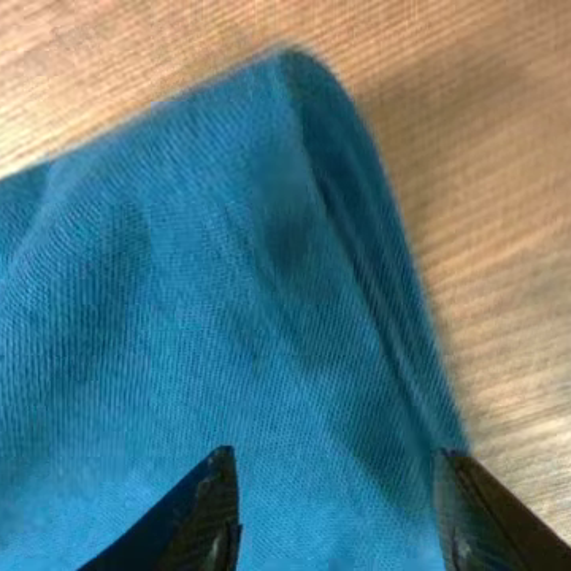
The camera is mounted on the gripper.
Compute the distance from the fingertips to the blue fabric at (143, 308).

Around 7.3 cm

